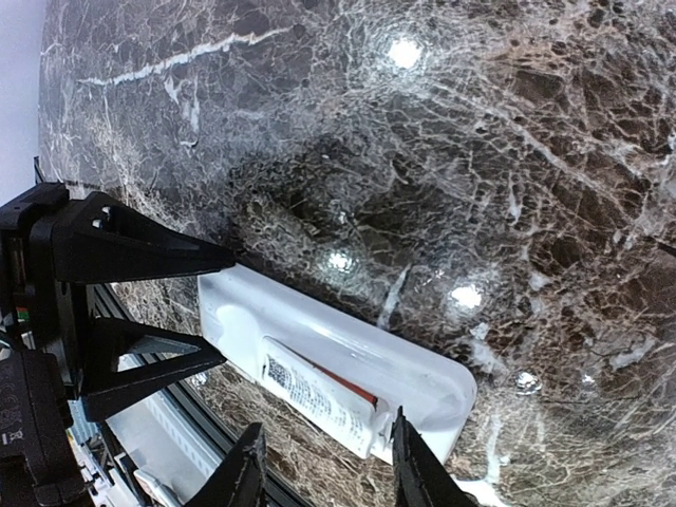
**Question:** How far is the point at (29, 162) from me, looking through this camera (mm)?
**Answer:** Approx. 478 mm

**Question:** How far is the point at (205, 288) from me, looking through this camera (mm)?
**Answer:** Approx. 159 mm

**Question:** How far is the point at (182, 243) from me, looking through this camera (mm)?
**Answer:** Approx. 152 mm

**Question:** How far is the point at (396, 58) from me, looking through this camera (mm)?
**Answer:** Approx. 97 mm

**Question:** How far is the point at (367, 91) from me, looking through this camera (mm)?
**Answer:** Approx. 106 mm

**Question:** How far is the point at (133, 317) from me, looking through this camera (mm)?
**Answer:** Approx. 288 mm

